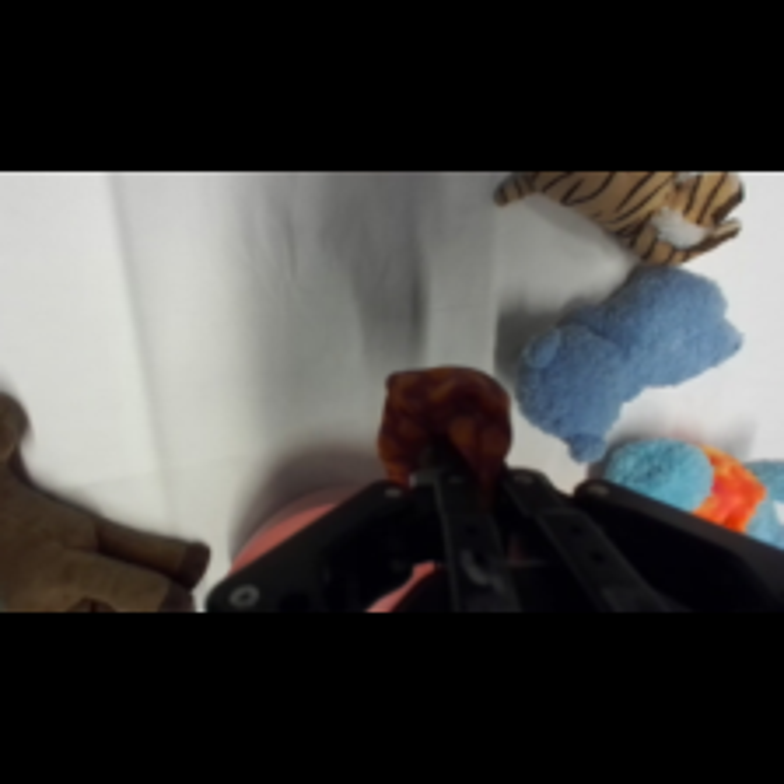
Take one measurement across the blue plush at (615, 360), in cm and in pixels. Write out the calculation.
Physical span ~ 14.5 cm
Edges: (536, 422), (716, 284)
Span in the image = sqrt((716 - 536)**2 + (422 - 284)**2) = 227 px
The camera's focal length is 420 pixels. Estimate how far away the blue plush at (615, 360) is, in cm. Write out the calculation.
Distance = focal length * physical span / span in the image = 420 * 14.5 / 227 = 26.8 cm
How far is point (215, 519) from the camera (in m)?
0.314
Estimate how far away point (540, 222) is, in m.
0.285
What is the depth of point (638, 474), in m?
0.297
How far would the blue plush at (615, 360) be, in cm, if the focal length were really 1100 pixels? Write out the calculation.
Distance = focal length * physical span / span in the image = 1100 * 14.5 / 227 = 70.3 cm
